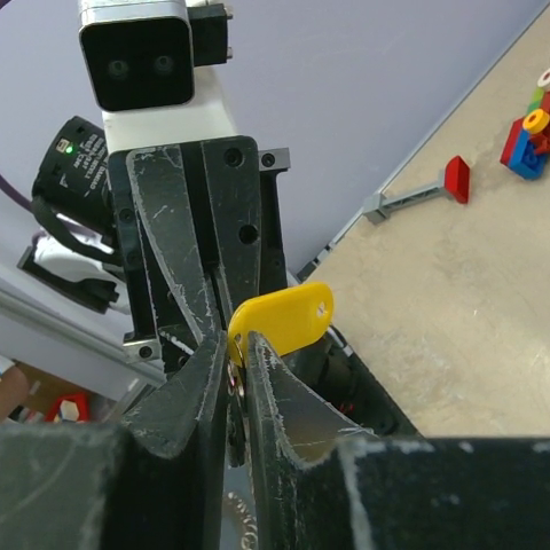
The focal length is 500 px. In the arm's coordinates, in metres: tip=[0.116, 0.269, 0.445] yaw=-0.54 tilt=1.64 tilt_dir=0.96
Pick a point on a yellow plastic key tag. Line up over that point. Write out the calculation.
Yellow plastic key tag: pixel (290, 314)
Going straight down, the gripper lands: right of the picture
Offset right in the picture ≈ 0.018 m (as if seen from straight overhead; perspective puts the point's pixel left of the landing spot)
Offset up in the picture ≈ 0.017 m
Picture right, in the arm's axes = (cos(yaw), sin(yaw)) = (cos(-0.54), sin(-0.54)) = (0.858, -0.514)
Picture up, in the arm's axes = (-sin(yaw), cos(yaw)) = (0.514, 0.858)
Move = offset right · picture right + offset up · picture up = 0.018 · (0.858, -0.514) + 0.017 · (0.514, 0.858) = (0.024, 0.005) m
Target = tip + move = (0.116, 0.269) + (0.024, 0.005) = (0.140, 0.274) m
Distance to move = √(0.024² + 0.005²) = 0.025 m
Lined up already (within 0.02 m)? 0.025 ≥ 0.02, so no
